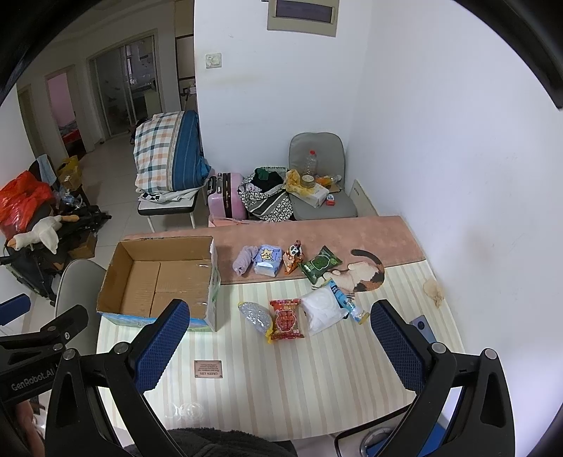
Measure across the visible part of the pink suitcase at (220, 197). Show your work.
Real span ≈ 18.8 cm
Edges: (207, 199), (238, 195)
Apparent span = √((238 - 207)² + (199 - 195)²) = 31 px
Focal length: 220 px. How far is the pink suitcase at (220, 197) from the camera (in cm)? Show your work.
Depth = focal length · real span / apparent span = 220 · 18.8 / 31 = 133.4 cm
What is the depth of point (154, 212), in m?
1.259
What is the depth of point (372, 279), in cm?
65.6
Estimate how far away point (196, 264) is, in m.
0.651
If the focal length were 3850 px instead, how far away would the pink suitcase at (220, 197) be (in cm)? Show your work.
Depth = focal length · real span / apparent span = 3850 · 18.8 / 31 = 2334.8 cm
